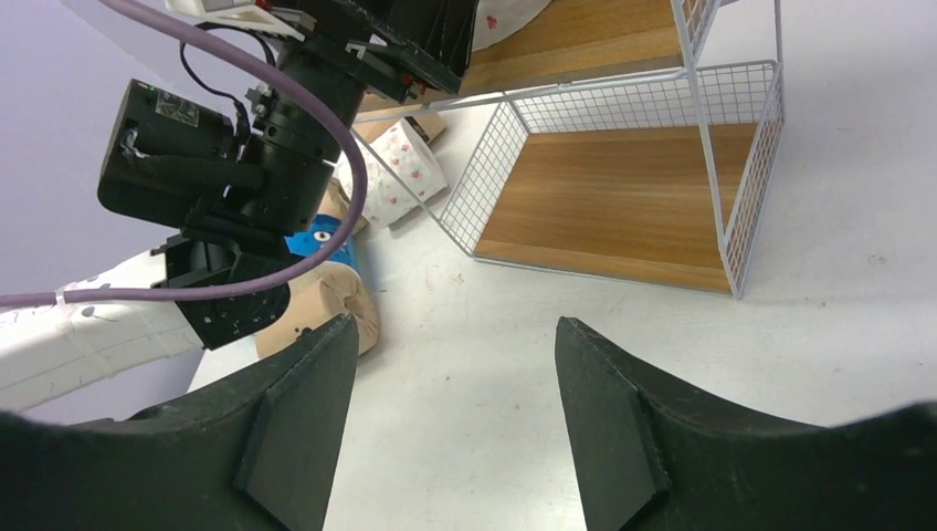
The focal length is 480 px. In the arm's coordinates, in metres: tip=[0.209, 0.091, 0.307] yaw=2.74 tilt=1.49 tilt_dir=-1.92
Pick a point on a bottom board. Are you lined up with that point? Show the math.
Bottom board: at (603, 209)
Going straight down, the gripper lands at: (671, 482)
Error right in the picture ≈ -0.005 m
Error up in the picture ≈ 0.273 m
Picture right, in the arm's axes = (cos(yaw), sin(yaw)) = (cos(2.74), sin(2.74)) = (-0.920, 0.391)
Picture up, in the arm's axes = (-sin(yaw), cos(yaw)) = (-0.391, -0.920)
Move = error right × picture right + error up × picture up = -0.005 × (-0.920, 0.391) + 0.273 × (-0.391, -0.920) = (-0.102, -0.253) m
Target = tip + move = (0.209, 0.091) + (-0.102, -0.253) = (0.107, -0.162) m
Length of the move = √((-0.102)² + (-0.253)²) = 0.273 m
Lined up (within 0.02 m)? 0.273 ≥ 0.02, so no
